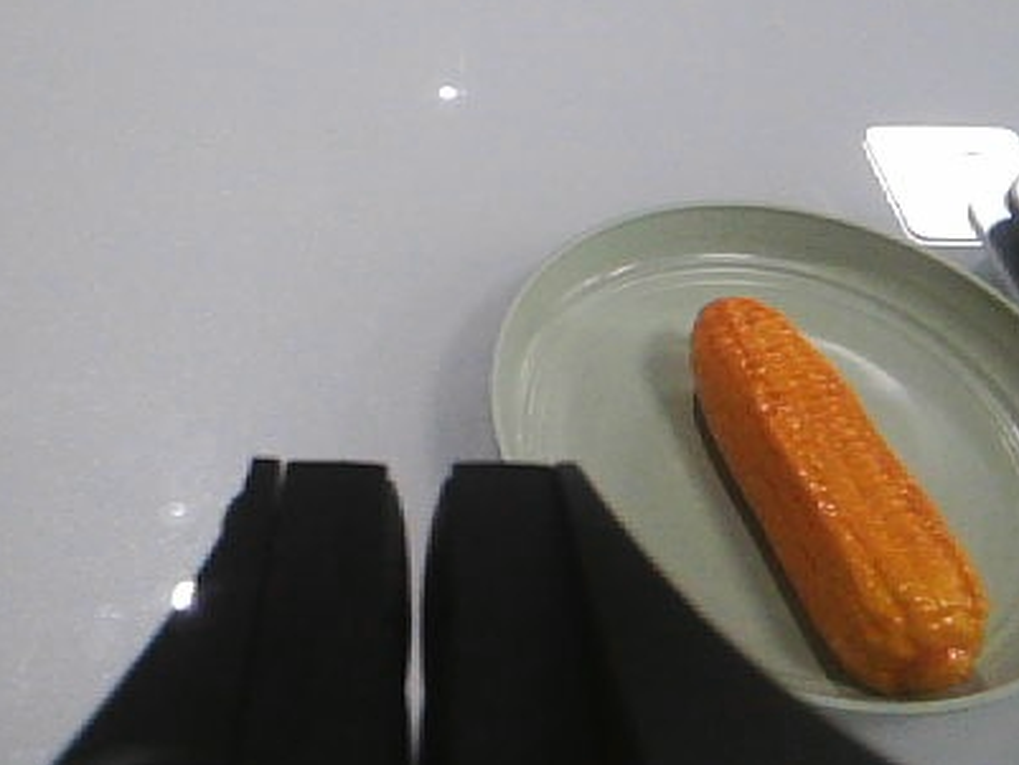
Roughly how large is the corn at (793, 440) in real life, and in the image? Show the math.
Physical size ≈ 13.4 cm
Edge pixels: (707, 306), (952, 686)
Size in the image = sqrt((952 - 707)^2 + (686 - 306)^2) = 452 px
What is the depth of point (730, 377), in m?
0.391
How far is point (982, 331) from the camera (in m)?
0.436
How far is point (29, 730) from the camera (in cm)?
33.8
